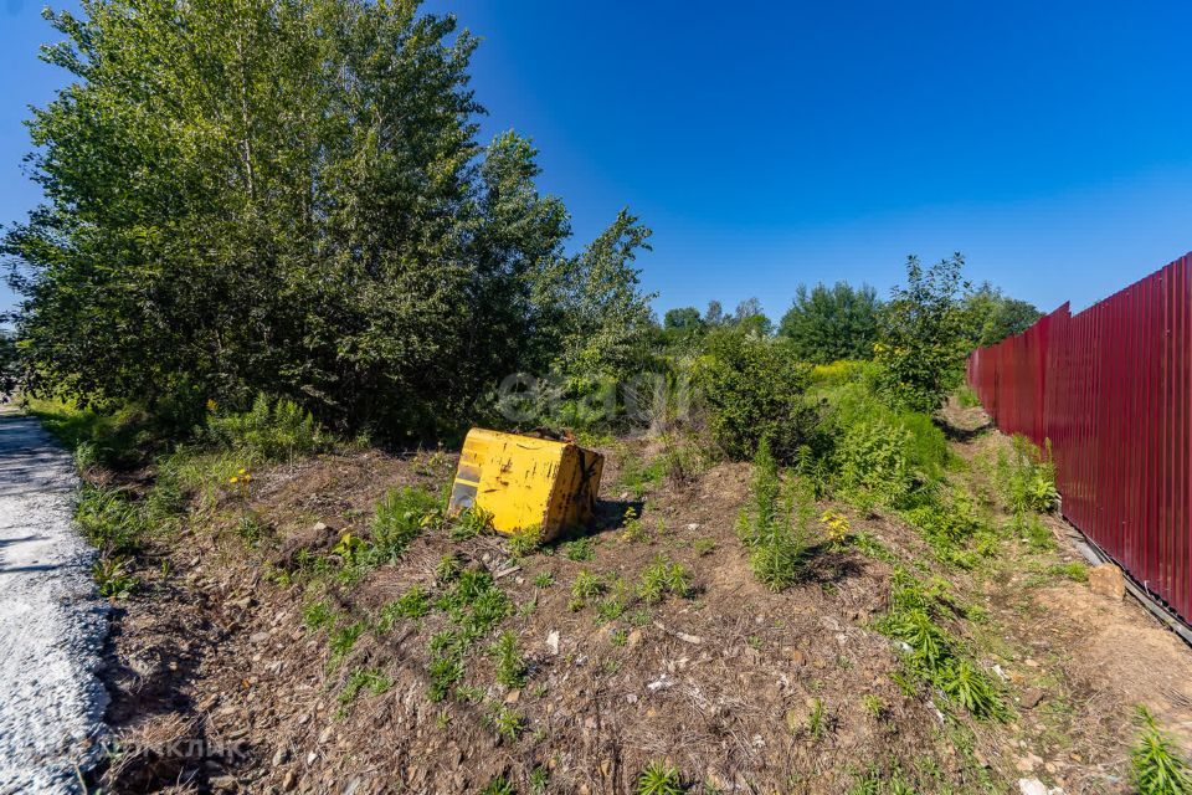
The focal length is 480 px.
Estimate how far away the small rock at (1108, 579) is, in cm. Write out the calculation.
Edges: (1087, 581), (1124, 581)
Real size ~ 27.2 cm
Size in pixels = 1124 - 1087 = 37 px
Depth = focal length * real size / size in pixels = 480 * 27.2 / 37 = 352.9 cm
